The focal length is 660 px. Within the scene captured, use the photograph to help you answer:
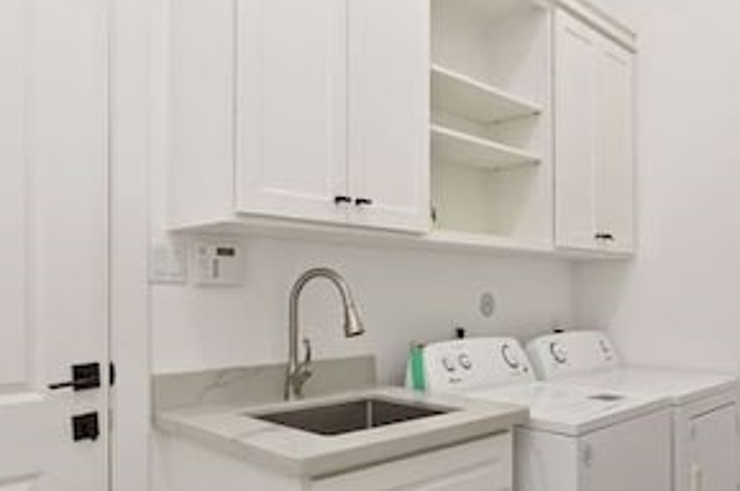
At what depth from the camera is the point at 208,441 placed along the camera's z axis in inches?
58.3

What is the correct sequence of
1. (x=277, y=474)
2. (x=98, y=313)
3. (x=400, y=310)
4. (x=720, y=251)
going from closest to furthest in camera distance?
(x=277, y=474)
(x=98, y=313)
(x=400, y=310)
(x=720, y=251)

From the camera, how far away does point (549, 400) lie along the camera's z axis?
206 centimetres

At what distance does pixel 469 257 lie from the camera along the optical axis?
8.81ft

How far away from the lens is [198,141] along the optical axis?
1661mm

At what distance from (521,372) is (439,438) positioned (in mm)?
1096

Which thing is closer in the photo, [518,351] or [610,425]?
[610,425]

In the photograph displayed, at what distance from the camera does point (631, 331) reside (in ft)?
10.1

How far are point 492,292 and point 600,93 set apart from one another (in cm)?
96

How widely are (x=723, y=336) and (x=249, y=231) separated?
2.11 metres

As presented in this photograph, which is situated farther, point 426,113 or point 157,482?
point 426,113

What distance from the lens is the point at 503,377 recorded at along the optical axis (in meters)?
2.42

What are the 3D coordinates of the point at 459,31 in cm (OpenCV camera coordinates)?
(36, -85, 280)

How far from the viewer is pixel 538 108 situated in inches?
104

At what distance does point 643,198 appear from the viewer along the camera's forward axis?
3.11 m

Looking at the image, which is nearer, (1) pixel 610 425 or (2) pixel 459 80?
(1) pixel 610 425

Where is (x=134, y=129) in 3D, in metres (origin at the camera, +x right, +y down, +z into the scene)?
(-0.61, -0.29, 1.70)

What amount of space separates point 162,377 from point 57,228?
1.49 ft

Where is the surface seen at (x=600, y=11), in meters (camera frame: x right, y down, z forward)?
(0.96, -0.96, 2.92)

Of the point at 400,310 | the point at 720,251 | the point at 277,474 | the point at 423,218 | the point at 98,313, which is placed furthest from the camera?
the point at 720,251

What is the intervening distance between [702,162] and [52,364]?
8.79 feet

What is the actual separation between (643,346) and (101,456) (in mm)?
2410

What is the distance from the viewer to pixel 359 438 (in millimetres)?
1384
